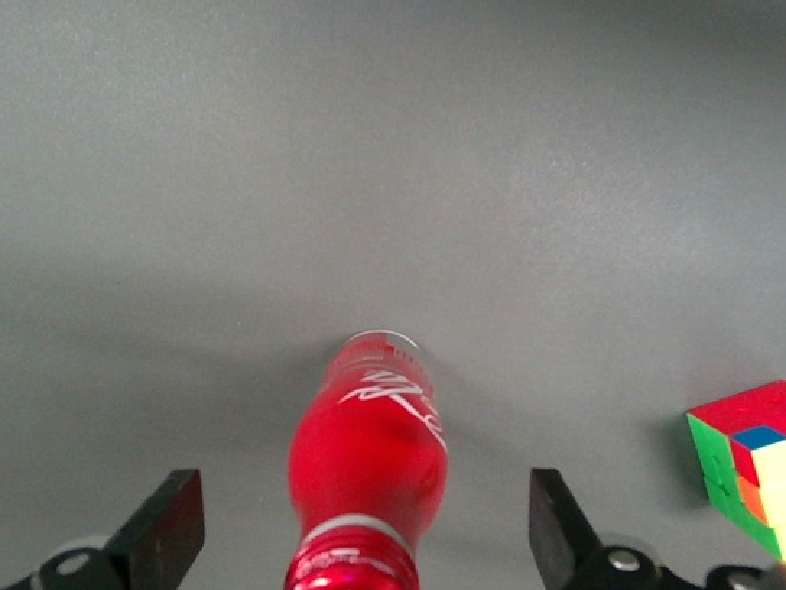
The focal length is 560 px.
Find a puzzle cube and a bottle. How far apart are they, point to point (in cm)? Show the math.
Puzzle cube: at (772, 443), depth ≈ 24.4 cm
Bottle: at (367, 454), depth ≈ 15.1 cm
Offset in the image plane ≈ 17.6 cm
Depth offset = 24.4 - 15.1 = 9.3 cm
Straight-line distance = sqrt(offset in the image plane^2 + depth offset^2) = sqrt(17.6^2 + 9.3^2) = 19.9 cm
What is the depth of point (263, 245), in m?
0.282
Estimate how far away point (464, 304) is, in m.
0.287
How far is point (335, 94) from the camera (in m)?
0.274
